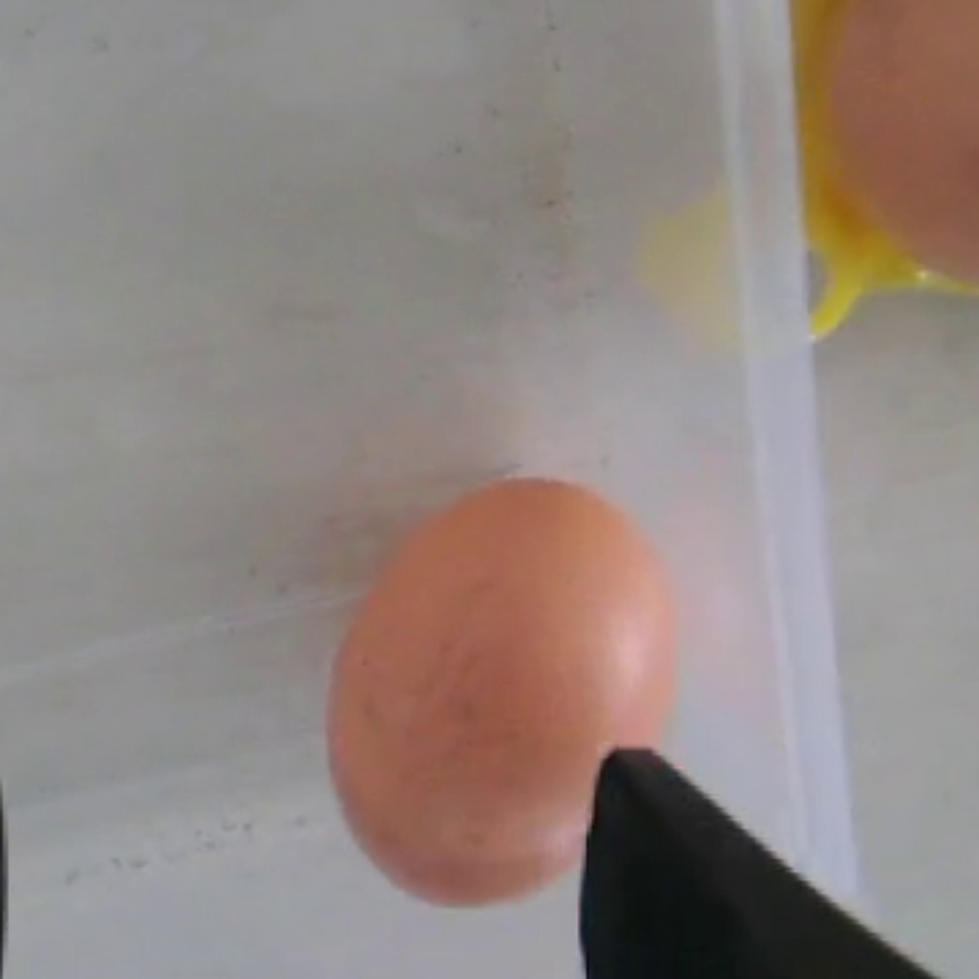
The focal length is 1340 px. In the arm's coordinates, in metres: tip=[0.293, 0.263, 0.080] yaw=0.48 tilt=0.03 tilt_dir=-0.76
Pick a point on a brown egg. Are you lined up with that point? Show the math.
Brown egg: at (511, 647)
Where the gripper would land: (294, 502)
Error right in the image ~ 0.025 m
Error up in the image ~ -0.002 m
Image right, in the arm's axes = (cos(yaw), sin(yaw)) = (cos(0.48), sin(0.48)) = (0.887, 0.462)
Image up, in the arm's axes = (-sin(yaw), cos(yaw)) = (-0.462, 0.887)
Move = error right * image right + error up * image up = 0.025 * (0.887, 0.462) + (-0.002) * (-0.462, 0.887) = (0.023, 0.010) m
Target = tip + move = (0.293, 0.263) + (0.023, 0.010) = (0.316, 0.273) m
Distance to move = sqrt(0.023**2 + 0.010**2) = 0.025 m
Lined up (within 0.02 m)? 0.025 >= 0.02, so no
